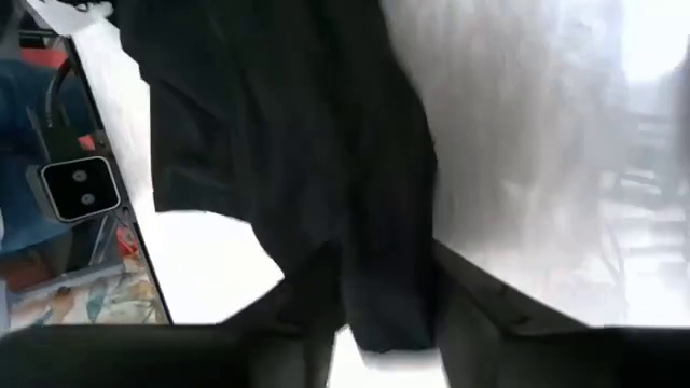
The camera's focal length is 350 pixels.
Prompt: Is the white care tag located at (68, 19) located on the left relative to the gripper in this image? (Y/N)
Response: Y

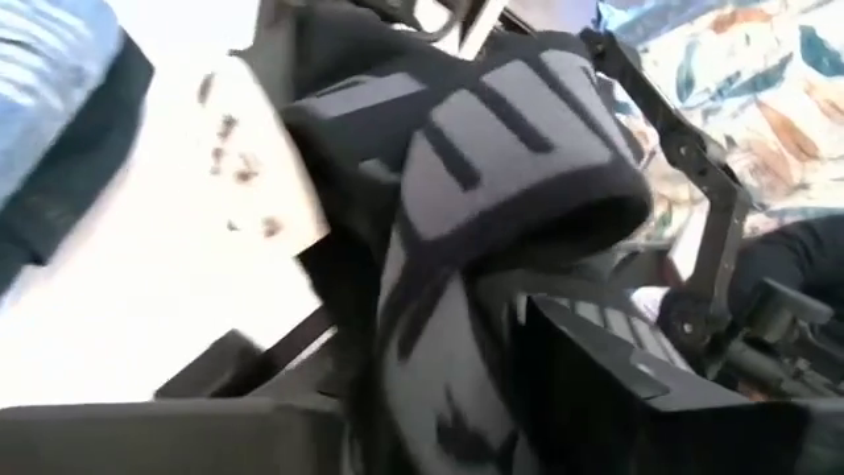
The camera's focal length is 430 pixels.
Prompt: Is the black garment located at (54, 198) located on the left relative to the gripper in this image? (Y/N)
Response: Y

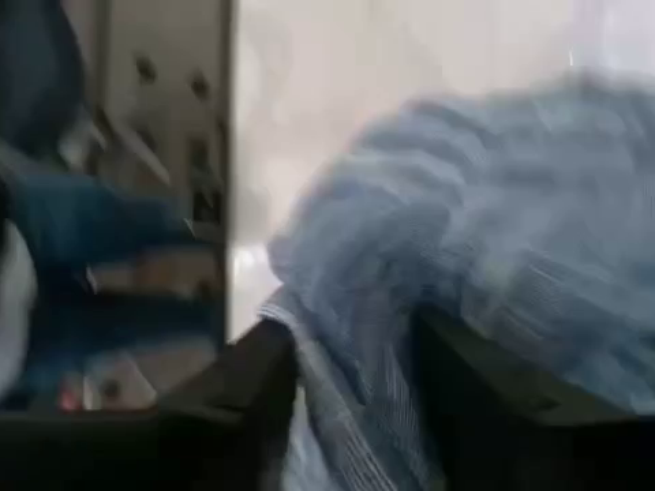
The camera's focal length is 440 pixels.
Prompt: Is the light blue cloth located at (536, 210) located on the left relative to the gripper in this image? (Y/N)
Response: N

